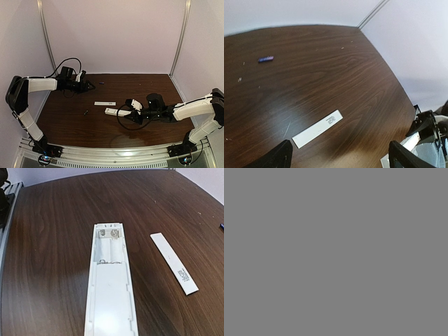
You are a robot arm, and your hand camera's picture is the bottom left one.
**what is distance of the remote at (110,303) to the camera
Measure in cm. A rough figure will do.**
Maybe 9 cm.

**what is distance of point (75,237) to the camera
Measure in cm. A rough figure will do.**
Maybe 33 cm.

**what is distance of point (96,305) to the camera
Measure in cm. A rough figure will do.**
Maybe 9 cm.

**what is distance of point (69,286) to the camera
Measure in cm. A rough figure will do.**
Maybe 25 cm.

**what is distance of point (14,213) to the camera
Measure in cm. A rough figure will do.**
Maybe 40 cm.

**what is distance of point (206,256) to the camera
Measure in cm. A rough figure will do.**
Maybe 31 cm.

